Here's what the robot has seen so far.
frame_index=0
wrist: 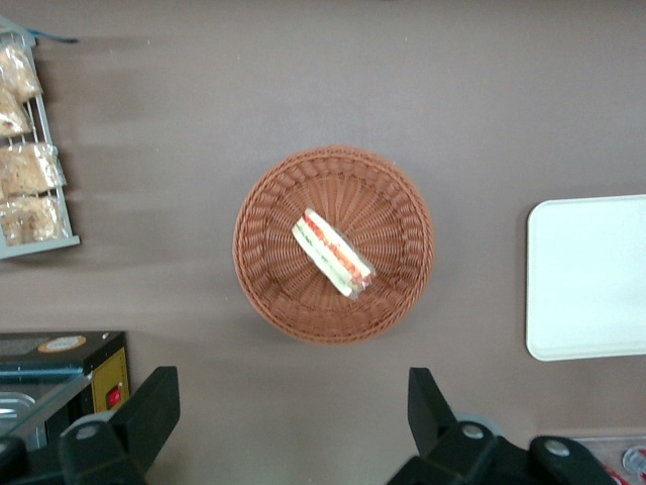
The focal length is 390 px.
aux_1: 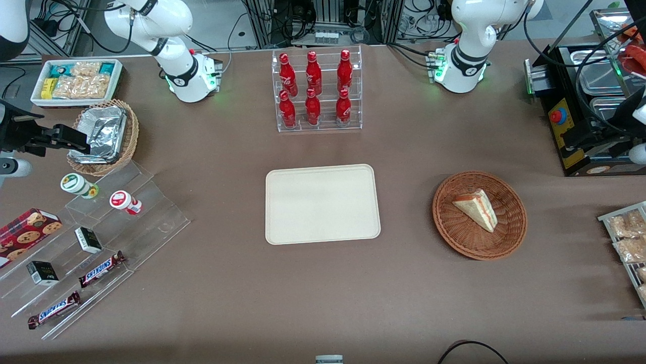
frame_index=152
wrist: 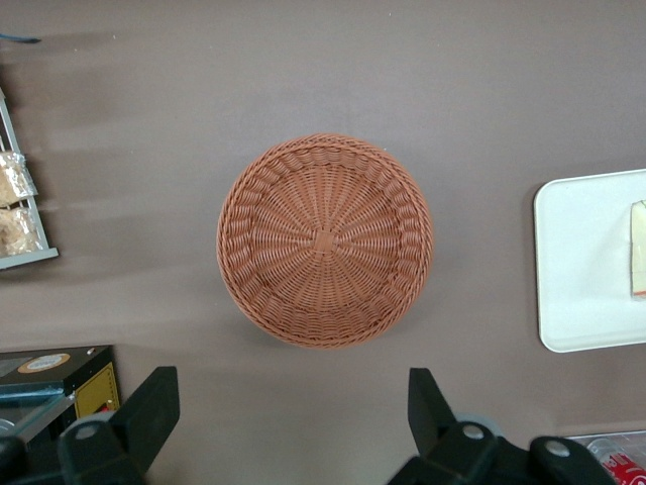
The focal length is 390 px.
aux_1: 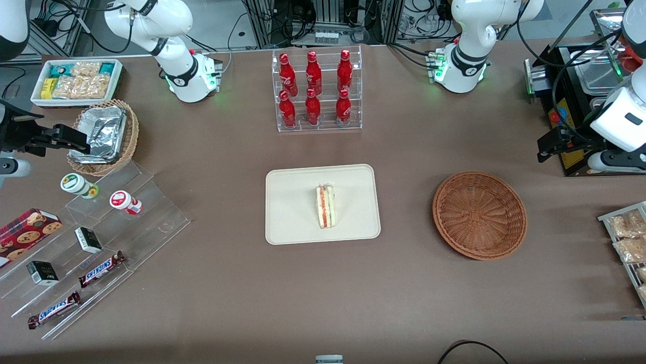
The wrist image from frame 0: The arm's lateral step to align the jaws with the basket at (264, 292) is 0.078 m left.
